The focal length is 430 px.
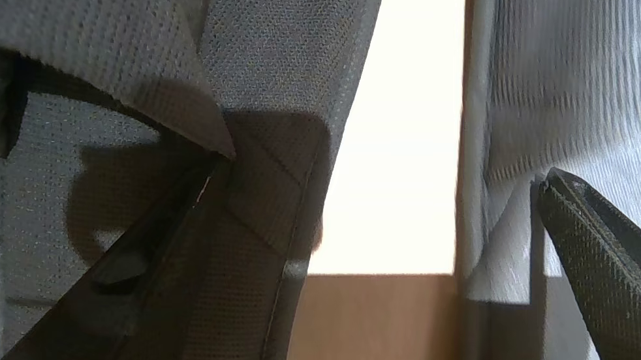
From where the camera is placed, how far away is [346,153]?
97mm

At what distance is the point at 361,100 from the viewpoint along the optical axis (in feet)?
0.34

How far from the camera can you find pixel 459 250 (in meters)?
0.10

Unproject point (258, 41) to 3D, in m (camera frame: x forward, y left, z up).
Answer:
(0.092, 0.013, 0.029)

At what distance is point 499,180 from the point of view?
0.10 meters

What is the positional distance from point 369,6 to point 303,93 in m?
0.03

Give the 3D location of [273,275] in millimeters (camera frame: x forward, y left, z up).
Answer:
(91, 10, -20)

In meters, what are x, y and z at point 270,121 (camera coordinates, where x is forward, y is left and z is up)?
(0.092, 0.010, 0.012)

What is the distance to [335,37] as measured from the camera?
9.4cm

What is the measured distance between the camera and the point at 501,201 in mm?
96

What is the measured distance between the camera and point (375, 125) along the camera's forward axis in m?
0.10

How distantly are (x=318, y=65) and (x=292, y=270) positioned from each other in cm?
4.5

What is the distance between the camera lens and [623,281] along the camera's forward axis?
0.06 meters

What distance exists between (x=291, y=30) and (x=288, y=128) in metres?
0.02

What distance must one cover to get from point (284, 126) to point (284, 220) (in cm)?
2.0

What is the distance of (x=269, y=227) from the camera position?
9.1 cm
